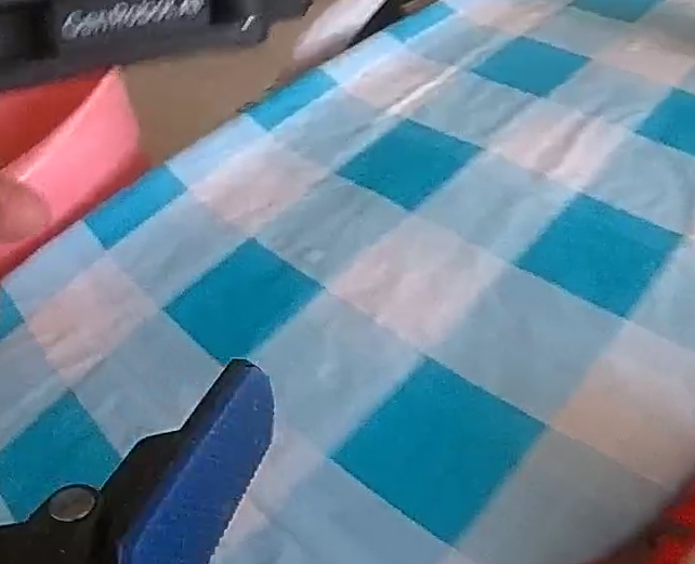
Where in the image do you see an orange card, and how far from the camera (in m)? I don't see the orange card anywhere in the frame.
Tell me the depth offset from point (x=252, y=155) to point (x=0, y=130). The extra depth of point (x=0, y=130) over point (x=252, y=155) is 0.108m.
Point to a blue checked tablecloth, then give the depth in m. (x=528, y=234), 0.285m
